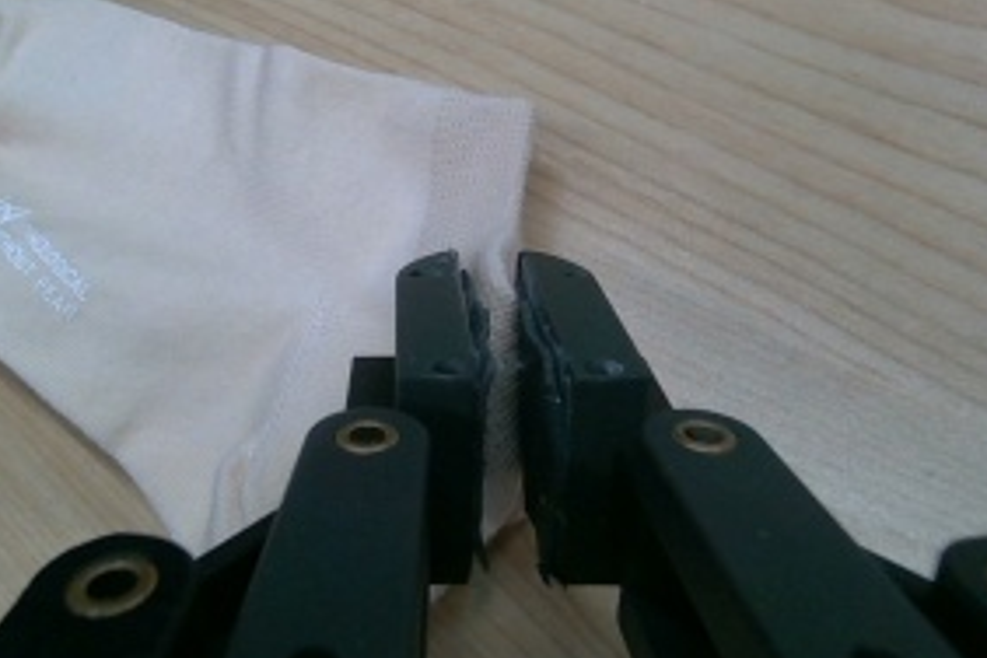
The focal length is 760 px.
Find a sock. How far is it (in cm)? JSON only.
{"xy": [166, 197], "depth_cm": 15.1}
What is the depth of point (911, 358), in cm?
10.9
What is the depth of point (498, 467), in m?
0.092
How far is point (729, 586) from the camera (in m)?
0.053
